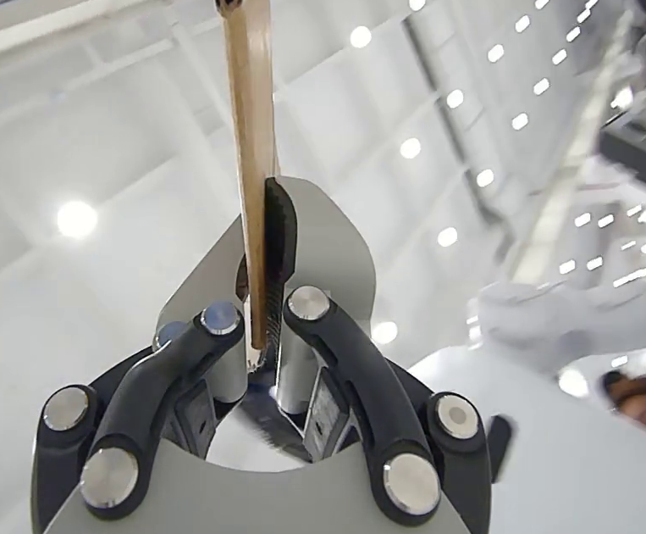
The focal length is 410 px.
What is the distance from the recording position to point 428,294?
5513 millimetres

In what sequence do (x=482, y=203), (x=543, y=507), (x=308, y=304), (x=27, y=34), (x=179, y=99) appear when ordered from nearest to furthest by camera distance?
1. (x=308, y=304)
2. (x=543, y=507)
3. (x=27, y=34)
4. (x=179, y=99)
5. (x=482, y=203)

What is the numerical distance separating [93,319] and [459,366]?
3553 millimetres

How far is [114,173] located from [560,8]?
725.9 centimetres

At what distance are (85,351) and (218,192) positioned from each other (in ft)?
5.83

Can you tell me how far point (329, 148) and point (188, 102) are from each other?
5.614ft

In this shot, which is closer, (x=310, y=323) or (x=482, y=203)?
(x=310, y=323)

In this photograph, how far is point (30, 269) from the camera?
303.7cm

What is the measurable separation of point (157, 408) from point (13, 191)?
387.2cm

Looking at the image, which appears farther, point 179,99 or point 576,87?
point 576,87

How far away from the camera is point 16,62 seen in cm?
279.7

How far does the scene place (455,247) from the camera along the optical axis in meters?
5.82

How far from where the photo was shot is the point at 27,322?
3.06m

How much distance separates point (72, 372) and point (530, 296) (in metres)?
3.69

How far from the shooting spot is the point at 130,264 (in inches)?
136.17

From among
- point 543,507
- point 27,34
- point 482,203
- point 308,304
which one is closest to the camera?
point 308,304

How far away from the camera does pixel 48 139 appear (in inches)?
120.02

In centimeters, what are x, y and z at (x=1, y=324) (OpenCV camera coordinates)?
(-253.6, 47.3, 295.8)

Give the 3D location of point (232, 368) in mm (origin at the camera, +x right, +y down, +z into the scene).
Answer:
(-21, 21, 87)

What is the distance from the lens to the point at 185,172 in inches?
144.03

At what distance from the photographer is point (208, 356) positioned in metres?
0.08

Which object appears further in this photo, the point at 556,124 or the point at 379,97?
the point at 556,124

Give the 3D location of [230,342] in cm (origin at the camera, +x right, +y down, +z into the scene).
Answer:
(-2.0, 1.5, 8.4)
